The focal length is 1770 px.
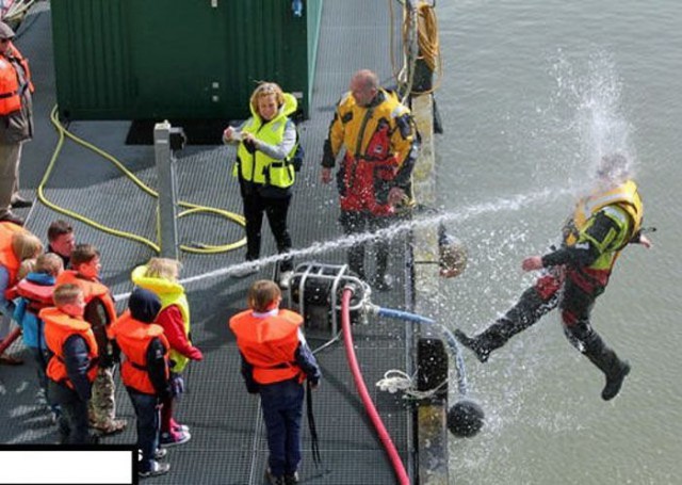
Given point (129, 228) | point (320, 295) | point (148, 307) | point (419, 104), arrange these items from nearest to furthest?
1. point (148, 307)
2. point (320, 295)
3. point (129, 228)
4. point (419, 104)

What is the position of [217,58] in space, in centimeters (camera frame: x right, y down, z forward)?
(-109, -163, 1565)

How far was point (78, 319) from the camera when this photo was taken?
9.74 m

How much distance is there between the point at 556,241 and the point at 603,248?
15.3ft

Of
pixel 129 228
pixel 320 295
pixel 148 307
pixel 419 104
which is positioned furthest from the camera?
pixel 419 104

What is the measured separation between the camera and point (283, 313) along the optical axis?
9607 mm

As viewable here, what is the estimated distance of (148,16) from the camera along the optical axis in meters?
15.4

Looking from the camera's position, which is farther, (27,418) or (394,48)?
(394,48)

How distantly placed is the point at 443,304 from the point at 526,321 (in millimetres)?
2761

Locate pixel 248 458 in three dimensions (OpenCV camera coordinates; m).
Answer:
(-0.56, 1.32, 10.81)

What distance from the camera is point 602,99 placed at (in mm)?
20816

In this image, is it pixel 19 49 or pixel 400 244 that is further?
pixel 19 49

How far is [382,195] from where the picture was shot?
1277 cm

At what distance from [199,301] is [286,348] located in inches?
136

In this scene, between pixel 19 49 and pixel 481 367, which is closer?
pixel 481 367

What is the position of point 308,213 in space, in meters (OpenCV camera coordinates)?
(-0.26, -0.23, 14.23)

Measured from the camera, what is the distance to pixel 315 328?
12.1 metres

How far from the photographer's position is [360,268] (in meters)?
13.1

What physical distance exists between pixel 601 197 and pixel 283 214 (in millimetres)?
2284

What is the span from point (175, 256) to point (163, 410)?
2611 millimetres

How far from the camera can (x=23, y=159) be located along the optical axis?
1526cm

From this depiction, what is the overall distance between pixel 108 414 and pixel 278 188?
7.21 ft

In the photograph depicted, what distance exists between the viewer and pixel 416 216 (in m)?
14.3
